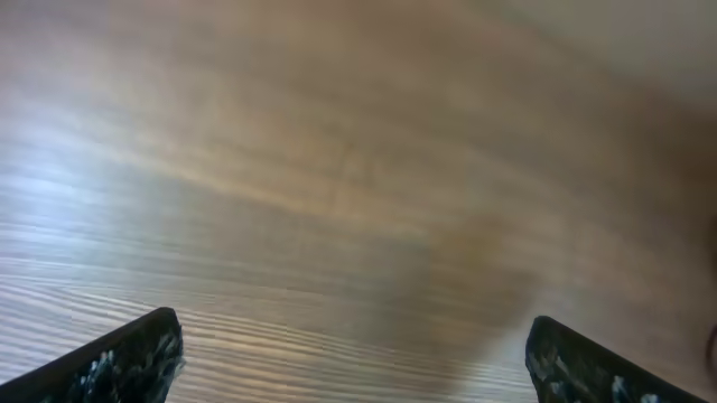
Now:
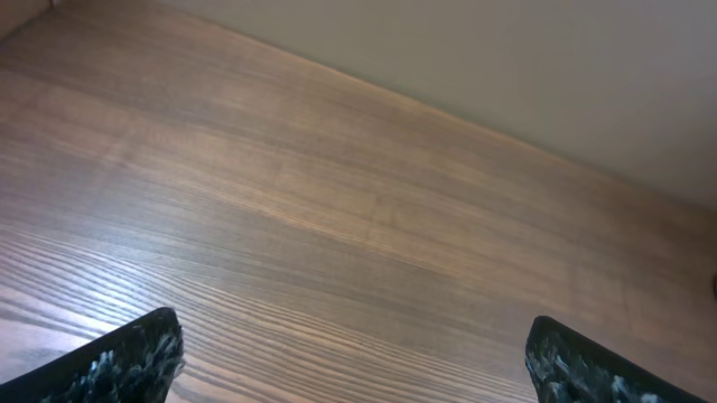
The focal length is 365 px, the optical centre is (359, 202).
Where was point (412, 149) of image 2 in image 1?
[397, 61]
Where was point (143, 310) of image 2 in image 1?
[9, 346]
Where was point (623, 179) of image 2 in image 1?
[650, 97]
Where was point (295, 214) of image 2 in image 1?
[228, 176]
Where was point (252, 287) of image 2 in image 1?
[172, 291]
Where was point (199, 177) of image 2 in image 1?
[72, 125]
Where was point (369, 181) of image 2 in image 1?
[334, 117]
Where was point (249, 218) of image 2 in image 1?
[159, 189]
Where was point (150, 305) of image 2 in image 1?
[19, 336]
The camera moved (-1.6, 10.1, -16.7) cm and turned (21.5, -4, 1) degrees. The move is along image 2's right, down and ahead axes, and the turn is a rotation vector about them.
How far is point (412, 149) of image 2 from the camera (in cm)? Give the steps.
Same point in image 1: (397, 61)
Lens distortion: small
Corrected for the turn = (397, 61) rotated by (-21.5, 4, -1) degrees = (419, 203)
Shift in y = 203 - 149 = 54 px
Pixels from centre = 203 - 202 = 1 px
Depth = (focal length * move down - pixels from centre * move ahead) / shift = (365 * 10.1 - 1 * (-16.7)) / 54 = (3686.5 - (-16.7)) / 54 = 3703.2 / 54 = 68.6 cm
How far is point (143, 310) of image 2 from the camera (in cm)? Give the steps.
Same point in image 1: (9, 346)
Lens distortion: small
Corrected for the turn = (9, 346) rotated by (-21.5, 4, -1) degrees = (-22, 531)
Shift in y = 531 - 310 = 221 px
Pixels from centre = 531 - 202 = 329 px
Depth = (focal length * move down - pixels from centre * move ahead) / shift = (365 * 10.1 - 329 * (-16.7)) / 221 = (3686.5 - (-5494.3)) / 221 = 9180.8 / 221 = 41.5 cm
